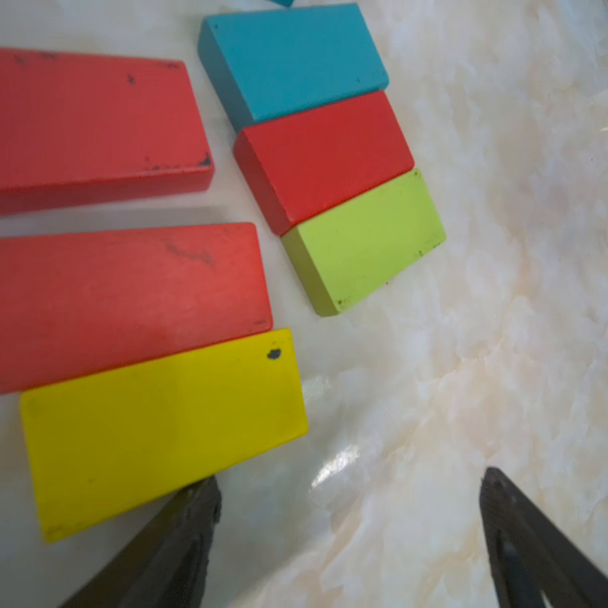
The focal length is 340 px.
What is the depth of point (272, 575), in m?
0.103
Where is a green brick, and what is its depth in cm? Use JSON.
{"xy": [350, 248], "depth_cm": 10.6}
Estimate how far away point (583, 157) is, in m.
0.206
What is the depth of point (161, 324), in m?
0.078
